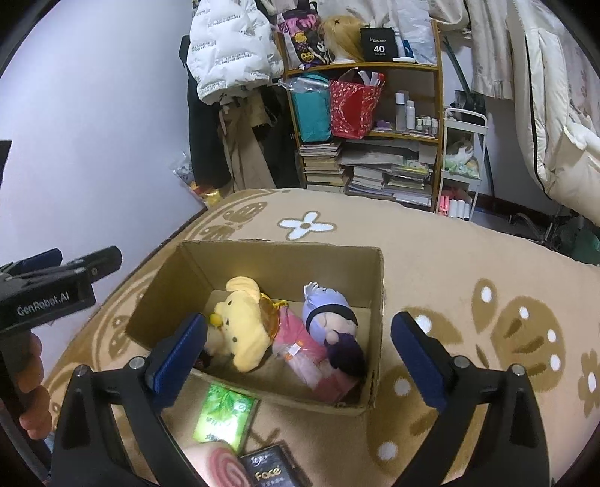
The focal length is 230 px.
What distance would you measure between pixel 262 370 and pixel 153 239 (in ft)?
3.90

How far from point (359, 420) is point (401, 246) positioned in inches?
11.00

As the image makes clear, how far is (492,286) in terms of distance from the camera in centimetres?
26.0

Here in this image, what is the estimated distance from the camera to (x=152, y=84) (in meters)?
0.78

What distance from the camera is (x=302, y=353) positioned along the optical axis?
0.770ft

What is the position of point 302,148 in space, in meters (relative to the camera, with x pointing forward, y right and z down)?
(1.055, 0.016, -0.489)

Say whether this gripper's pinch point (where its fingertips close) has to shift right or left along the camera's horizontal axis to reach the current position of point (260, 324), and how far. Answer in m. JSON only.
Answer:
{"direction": "left", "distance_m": 0.044}

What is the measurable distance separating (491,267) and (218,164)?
114.9 centimetres

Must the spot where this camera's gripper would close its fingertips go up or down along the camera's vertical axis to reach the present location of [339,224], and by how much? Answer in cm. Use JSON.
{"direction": "up", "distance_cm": 8.2}

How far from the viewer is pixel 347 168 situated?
1.10 meters

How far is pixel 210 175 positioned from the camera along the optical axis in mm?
1073

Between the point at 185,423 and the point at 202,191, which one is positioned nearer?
the point at 185,423

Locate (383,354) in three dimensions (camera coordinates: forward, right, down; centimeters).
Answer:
(24.0, 9.9, 12.5)

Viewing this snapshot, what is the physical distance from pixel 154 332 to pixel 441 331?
0.35 metres

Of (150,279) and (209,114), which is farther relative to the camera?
(209,114)

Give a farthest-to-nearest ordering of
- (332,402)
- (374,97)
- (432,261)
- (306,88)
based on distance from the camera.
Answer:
(306,88) → (374,97) → (432,261) → (332,402)

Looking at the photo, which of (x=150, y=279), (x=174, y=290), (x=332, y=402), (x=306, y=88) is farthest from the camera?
(x=306, y=88)

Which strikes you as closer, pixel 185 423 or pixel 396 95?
pixel 185 423

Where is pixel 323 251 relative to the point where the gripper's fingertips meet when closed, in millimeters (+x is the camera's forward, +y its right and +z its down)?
(101, 23, -33)

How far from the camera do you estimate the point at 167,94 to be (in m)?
0.88

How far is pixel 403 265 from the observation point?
333mm

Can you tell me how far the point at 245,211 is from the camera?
55.4 centimetres

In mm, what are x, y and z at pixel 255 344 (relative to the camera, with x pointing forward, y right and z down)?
(232, -47, 103)

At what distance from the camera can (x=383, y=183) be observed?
1.06 m

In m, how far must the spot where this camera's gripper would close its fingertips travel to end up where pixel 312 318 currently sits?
0.10

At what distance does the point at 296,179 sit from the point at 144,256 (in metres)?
0.97

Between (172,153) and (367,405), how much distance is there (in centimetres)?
133.4
